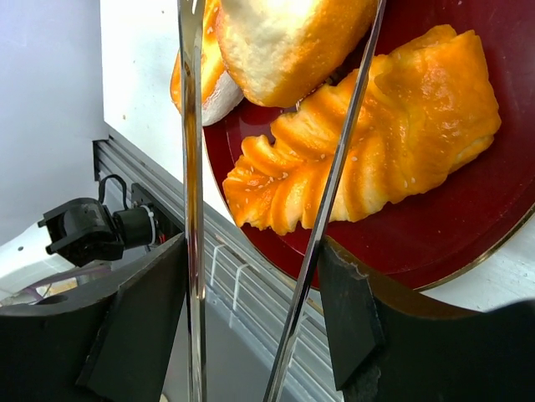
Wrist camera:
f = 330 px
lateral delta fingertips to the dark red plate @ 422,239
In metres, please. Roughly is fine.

0.11 to the right

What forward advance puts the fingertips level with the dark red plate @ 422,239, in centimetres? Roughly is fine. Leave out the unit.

4

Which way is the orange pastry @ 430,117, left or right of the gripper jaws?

right

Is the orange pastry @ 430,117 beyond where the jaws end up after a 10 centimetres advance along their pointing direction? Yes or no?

No

